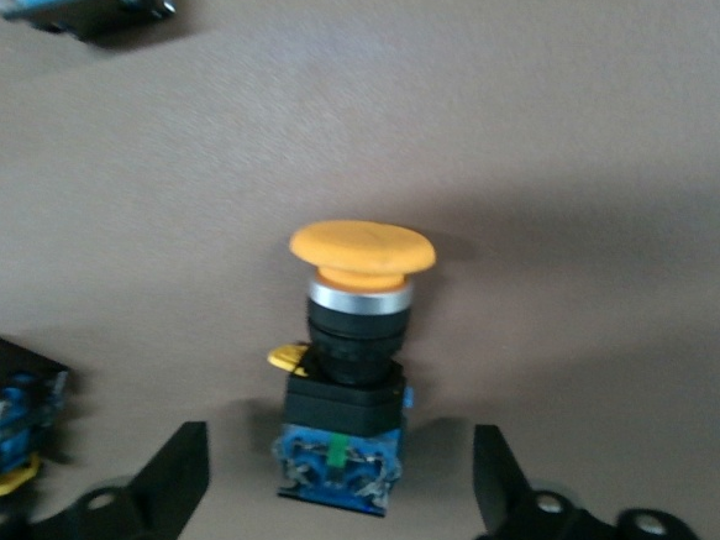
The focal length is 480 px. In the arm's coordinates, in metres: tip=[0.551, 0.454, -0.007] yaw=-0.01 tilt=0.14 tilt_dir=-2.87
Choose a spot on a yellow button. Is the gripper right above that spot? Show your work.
Yellow button: pixel (356, 255)
Going straight down, the gripper lands at: (345, 436)
Offset right in the image ≈ 0.009 m
Offset up in the image ≈ 0.067 m
Image right, in the arm's axes = (cos(yaw), sin(yaw)) = (cos(-0.01), sin(-0.01)) = (1.000, -0.010)
Image up, in the arm's axes = (-sin(yaw), cos(yaw)) = (0.010, 1.000)
Move = offset right × image right + offset up × image up = 0.009 × (1.000, -0.010) + 0.067 × (0.010, 1.000) = (0.010, 0.067) m
New position = tip + move = (0.551, 0.454) + (0.010, 0.067) = (0.561, 0.521) m
Length of the move = √(0.010² + 0.067²) = 0.068 m
Lined up (within 0.02 m)? 0.068 ≥ 0.02, so no
